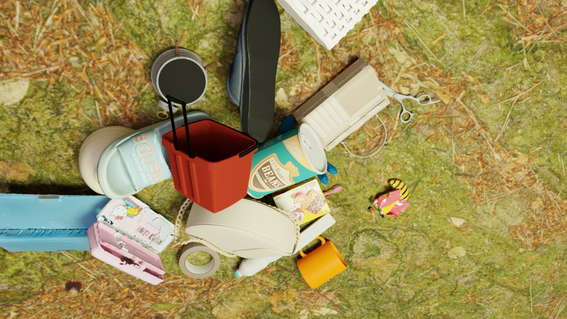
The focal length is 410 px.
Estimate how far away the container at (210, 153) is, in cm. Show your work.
Endpoints: (169, 95), (220, 211)
Real size ≈ 21.7 cm
Apparent size = √((220 − 169)² + (211 − 95)²) = 127 px
Depth = focal length × real size ÷ apparent size = 410 × 21.7 ÷ 127 = 70.1 cm
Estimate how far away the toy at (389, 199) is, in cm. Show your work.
Endpoints: (405, 184), (381, 216)
Real size ≈ 9.6 cm
Apparent size = √((405 − 381)² + (216 − 184)²) = 40 px
Depth = focal length × real size ÷ apparent size = 410 × 9.6 ÷ 40 = 98.4 cm
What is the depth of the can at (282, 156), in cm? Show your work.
Endpoints: (248, 184), (325, 155)
Real size ≈ 15.8 cm
Apparent size = √((325 − 248)² + (184 − 155)²) = 82 px
Depth = focal length × real size ÷ apparent size = 410 × 15.8 ÷ 82 = 79.0 cm
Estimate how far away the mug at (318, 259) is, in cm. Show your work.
Endpoints: (301, 273), (337, 250)
Real size ≈ 10.7 cm
Apparent size = √((337 − 301)² + (273 − 250)²) = 43 px
Depth = focal length × real size ÷ apparent size = 410 × 10.7 ÷ 43 = 102.0 cm
